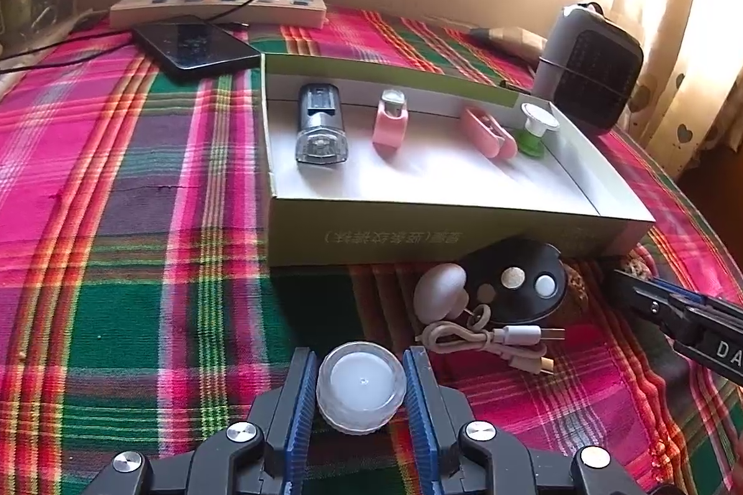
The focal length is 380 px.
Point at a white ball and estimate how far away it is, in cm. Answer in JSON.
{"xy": [440, 290], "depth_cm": 13.7}
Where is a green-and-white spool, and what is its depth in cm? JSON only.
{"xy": [536, 131], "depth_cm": 26.0}
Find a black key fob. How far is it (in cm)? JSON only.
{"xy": [515, 282], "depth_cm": 14.6}
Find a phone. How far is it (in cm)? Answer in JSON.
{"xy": [196, 50], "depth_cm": 26.0}
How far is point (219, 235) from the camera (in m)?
0.157
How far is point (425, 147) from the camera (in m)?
0.238
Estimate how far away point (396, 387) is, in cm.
11.4
